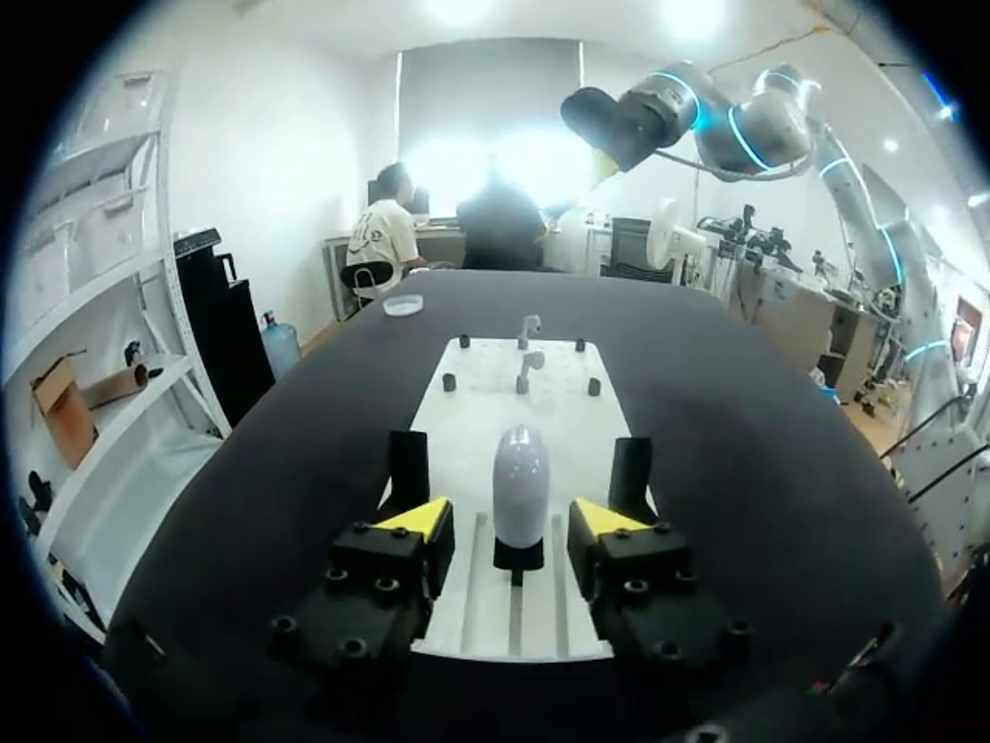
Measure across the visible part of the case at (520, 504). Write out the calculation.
Actual size ≈ 2.2 cm
Endpoints: (492, 504), (548, 504)
Size in pixels = 548 - 492 = 56 px
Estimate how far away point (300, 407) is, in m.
0.25
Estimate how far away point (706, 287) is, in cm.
218.4
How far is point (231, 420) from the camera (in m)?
1.12
